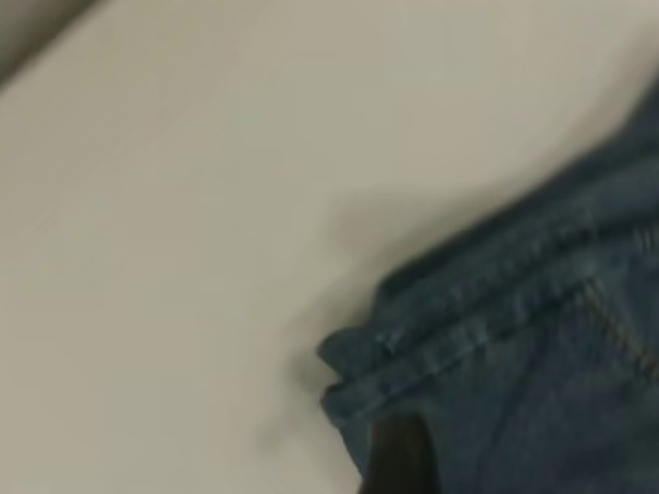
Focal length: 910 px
- Is the spot at column 328, row 217 less than 20 cm away from where the picture was taken? Yes or no?
- No.
- What's the camera's distance to the spot at column 406, row 110? I need it in cm.
- 41.8 cm.
- Quick one: depth of the spot at column 235, row 439? I need it in cm.
- 40.7 cm.
- What's the distance from my viewpoint to the spot at column 187, row 199? I need it in cm.
- 42.5 cm.
- Tell me how far it is between the spot at column 235, row 439 and the spot at column 328, row 217. I need it in cm.
- 10.8 cm.
- Estimate the camera's range to the spot at column 429, row 199. I need it in cm.
- 41.1 cm.
